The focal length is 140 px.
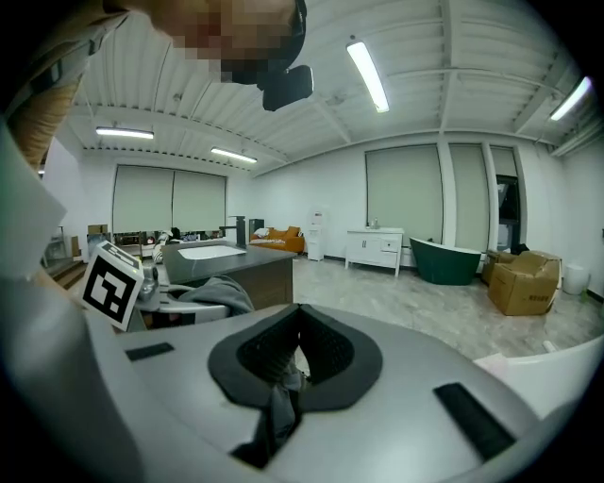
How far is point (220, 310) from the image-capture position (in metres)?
0.161

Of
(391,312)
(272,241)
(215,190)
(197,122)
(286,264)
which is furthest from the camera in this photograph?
(215,190)

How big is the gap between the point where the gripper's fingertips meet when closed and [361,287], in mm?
2031

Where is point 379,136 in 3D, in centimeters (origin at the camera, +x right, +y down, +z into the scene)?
(157.0, -197.3, 228.7)

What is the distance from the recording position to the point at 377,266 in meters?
2.717

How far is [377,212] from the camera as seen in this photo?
9.112ft

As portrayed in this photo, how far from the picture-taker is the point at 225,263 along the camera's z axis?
0.434 m

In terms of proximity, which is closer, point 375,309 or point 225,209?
point 375,309

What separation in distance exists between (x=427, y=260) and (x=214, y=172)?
5845 millimetres

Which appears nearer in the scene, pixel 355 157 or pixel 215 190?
pixel 355 157

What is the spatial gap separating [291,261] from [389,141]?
10.879 feet

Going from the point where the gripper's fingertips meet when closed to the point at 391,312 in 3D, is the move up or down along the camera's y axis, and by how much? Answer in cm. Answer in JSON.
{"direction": "down", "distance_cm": 72.2}

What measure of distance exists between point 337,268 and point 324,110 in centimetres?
275.8

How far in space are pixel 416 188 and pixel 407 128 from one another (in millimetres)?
1172

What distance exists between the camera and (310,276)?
2293 mm

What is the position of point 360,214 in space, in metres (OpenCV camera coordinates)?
(1.297, -0.452, 2.926)

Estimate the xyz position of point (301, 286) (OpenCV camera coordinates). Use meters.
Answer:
(0.011, 0.710, 1.929)

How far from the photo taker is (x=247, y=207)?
5077mm

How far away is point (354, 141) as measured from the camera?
2.624 meters

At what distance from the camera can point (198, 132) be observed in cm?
201.4

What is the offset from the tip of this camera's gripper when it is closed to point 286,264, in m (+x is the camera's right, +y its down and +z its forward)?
(-0.055, 0.072, 0.498)

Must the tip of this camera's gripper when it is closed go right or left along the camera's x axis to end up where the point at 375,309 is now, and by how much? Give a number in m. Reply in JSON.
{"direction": "right", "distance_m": 0.769}

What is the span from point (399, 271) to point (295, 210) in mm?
2956

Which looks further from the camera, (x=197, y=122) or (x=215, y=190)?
(x=215, y=190)

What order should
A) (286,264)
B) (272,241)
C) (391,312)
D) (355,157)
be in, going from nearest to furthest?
(286,264) → (391,312) → (355,157) → (272,241)

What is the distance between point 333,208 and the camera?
330.9 cm

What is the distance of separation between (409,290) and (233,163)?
18.016ft
